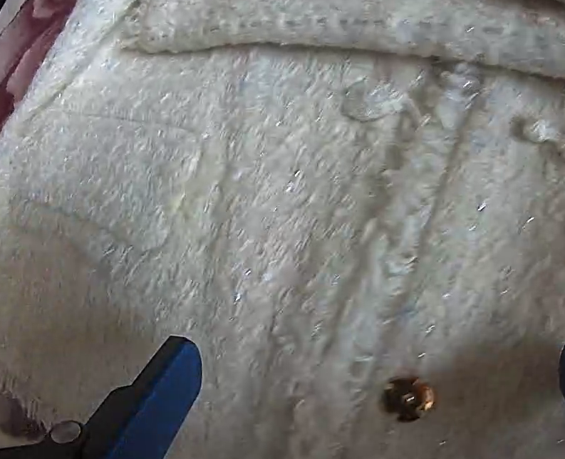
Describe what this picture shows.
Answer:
A cream, fuzzy-textured garment with a gold button is seen close up, with a blue and black gripper finger at the bottom left.
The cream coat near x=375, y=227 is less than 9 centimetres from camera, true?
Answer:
No.
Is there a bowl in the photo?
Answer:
No, there isn't.
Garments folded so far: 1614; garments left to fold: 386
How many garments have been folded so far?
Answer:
1614 garments have been folded so far.
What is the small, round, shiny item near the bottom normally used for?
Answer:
It is normally used to fasten clothing.
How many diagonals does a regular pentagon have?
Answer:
A regular pentagon has five diagonals.
